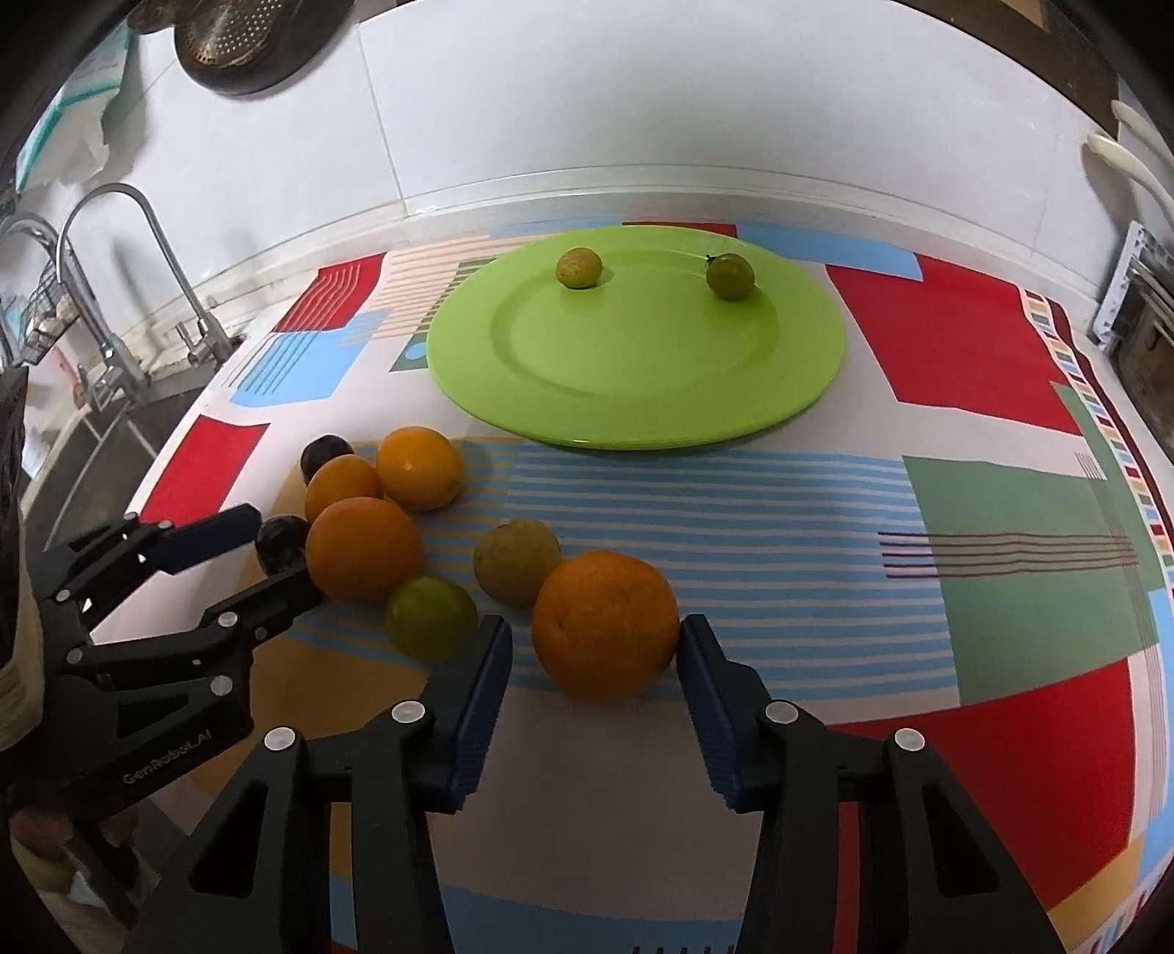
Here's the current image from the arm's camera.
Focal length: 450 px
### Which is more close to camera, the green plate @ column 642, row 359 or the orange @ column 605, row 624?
orange

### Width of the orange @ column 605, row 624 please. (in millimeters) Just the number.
37

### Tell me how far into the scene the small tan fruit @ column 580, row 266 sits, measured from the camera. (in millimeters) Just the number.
242

